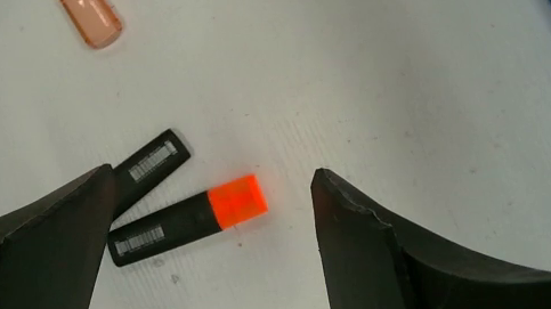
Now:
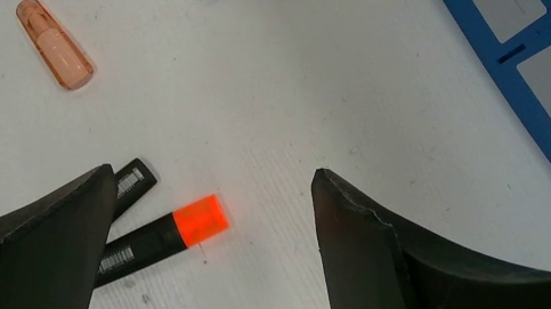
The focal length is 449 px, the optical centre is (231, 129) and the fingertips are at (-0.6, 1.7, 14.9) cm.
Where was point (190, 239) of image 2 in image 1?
[225, 221]
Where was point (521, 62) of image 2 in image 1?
out of view
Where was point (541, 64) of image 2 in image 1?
out of view
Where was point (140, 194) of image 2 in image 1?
[172, 169]
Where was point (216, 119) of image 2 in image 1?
[257, 89]
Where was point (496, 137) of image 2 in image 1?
out of view
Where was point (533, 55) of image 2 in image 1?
out of view
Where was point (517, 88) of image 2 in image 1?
out of view
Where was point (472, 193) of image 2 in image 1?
[540, 187]
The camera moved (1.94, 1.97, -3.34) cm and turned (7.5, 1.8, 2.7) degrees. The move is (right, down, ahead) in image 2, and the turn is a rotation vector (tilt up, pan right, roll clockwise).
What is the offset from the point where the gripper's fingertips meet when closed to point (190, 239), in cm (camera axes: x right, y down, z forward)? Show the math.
In image 1: (225, 221)
Lens distortion: small
With the camera's turn undone = (225, 221) rotated by (-7.5, -1.8, -2.7) degrees = (216, 285)
Shift in y = 285 - 239 = 46 px
Pixels from centre = 285 - 129 = 156 px
Depth = (focal length * move down - pixels from centre * move ahead) / shift = (449 * 1.97 - 156 * (-3.34)) / 46 = (884.53 - (-521.04)) / 46 = 1405.57 / 46 = 30.6 cm
Right of the camera = (x - centre x) * depth / focal length = (190 - 231) * 30.6 / 449 = -2.8 cm
Down from the camera = (y - centre y) * depth / focal length = (239 - 129) * 30.6 / 449 = 7.5 cm
From the fingertips = (right, down, depth) - fingertips = (-2.8, 7.5, 30.6) - (-0.6, 1.7, 14.9) = (-2.2, 5.8, 15.7) cm
Between the fingers? no
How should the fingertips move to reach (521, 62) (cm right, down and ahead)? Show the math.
In image 1: out of view, so can't triangulate
Depth ~ 29.6 cm
Right of the camera ~ 19.4 cm
Down from the camera ~ -4.5 cm
From the fingertips = (right, down, depth) - fingertips = (19.4, -4.5, 29.6) - (-0.6, 1.7, 14.9) = (20.0, -6.2, 14.7) cm
Between the fingers? no
